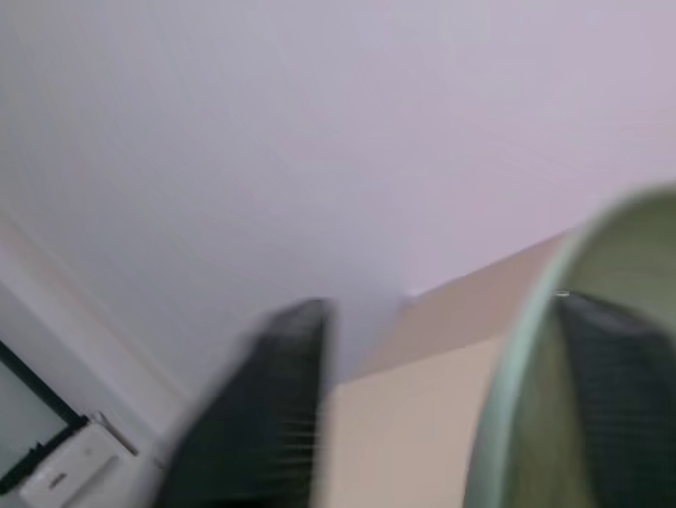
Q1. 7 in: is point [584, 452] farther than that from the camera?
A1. No.

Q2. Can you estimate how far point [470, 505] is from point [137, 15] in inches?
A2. About 37 in, straight-line.

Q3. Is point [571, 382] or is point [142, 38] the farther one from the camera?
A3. I'd go with point [142, 38].

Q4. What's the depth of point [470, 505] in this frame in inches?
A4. Roughly 3 in from the viewpoint.

